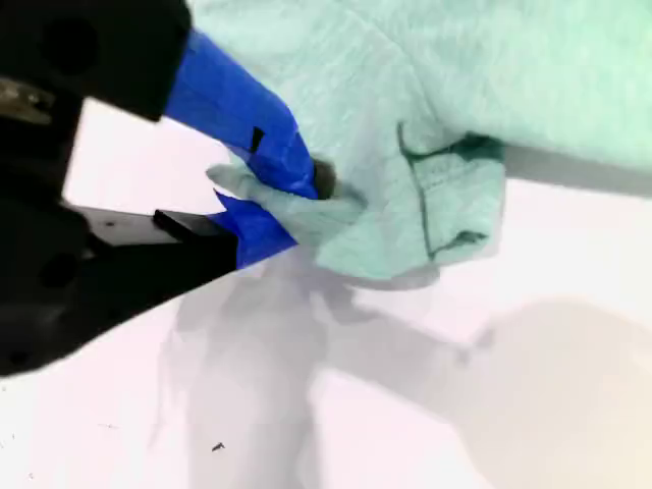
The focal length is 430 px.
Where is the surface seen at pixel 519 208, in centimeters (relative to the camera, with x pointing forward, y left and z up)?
(7.8, -3.0, 0.5)

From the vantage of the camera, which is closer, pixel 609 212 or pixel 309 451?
pixel 609 212

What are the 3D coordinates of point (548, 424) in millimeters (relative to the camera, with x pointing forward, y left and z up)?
(72, -32, -33)

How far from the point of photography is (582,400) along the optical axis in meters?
0.070

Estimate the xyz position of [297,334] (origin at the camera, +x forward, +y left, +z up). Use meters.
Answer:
(0.105, 0.012, -0.026)

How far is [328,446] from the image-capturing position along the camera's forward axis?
0.097 m

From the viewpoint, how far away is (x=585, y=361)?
0.229 ft

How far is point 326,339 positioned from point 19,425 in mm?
170

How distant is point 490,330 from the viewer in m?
0.078

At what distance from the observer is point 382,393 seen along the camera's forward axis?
0.090 m

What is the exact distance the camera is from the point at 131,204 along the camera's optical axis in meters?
0.152

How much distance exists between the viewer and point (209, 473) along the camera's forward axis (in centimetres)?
11.8

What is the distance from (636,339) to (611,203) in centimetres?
2.3

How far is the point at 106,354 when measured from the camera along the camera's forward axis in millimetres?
154

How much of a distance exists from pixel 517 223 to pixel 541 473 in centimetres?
4.5

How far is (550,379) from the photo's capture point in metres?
0.073

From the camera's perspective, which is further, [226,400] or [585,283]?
[226,400]

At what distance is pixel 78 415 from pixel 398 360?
13.5cm

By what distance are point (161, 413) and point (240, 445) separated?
0.114 ft

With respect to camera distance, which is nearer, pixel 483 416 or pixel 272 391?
pixel 483 416
